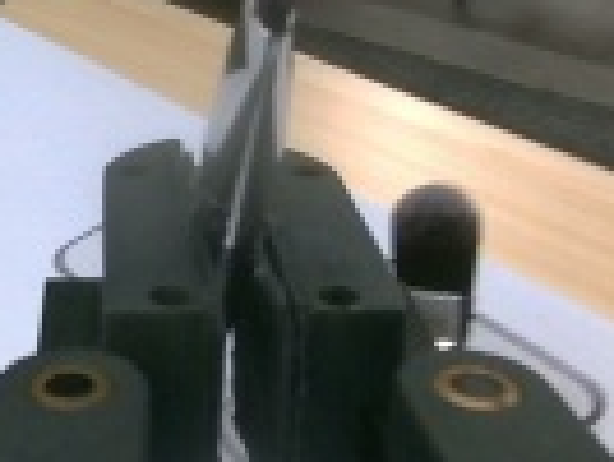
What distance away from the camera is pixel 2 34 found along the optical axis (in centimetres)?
56.4

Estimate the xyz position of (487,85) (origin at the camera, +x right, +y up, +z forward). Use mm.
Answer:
(291, 246, 1745)

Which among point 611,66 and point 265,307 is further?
point 611,66

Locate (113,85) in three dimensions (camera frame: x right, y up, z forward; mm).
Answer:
(-102, 76, 515)

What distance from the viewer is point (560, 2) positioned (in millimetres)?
1925

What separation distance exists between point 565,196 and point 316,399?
1.324 feet

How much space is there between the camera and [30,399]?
6.7cm

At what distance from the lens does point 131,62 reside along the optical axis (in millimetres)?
576

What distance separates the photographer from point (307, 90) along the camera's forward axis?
0.543 metres

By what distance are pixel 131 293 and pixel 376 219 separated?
348mm

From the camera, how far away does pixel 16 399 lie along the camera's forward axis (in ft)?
0.219

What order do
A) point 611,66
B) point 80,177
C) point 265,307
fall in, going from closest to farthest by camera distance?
point 265,307 < point 80,177 < point 611,66

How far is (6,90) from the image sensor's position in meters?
0.517

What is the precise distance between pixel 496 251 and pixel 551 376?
0.091 meters

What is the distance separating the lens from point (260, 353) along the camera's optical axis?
88 millimetres

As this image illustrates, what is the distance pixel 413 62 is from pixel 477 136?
133.1 cm

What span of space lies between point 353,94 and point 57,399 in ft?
1.572

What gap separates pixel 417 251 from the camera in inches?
9.46

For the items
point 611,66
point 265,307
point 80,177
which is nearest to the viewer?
point 265,307

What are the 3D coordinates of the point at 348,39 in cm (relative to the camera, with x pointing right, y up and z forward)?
(7.1, 35.6, 188.5)
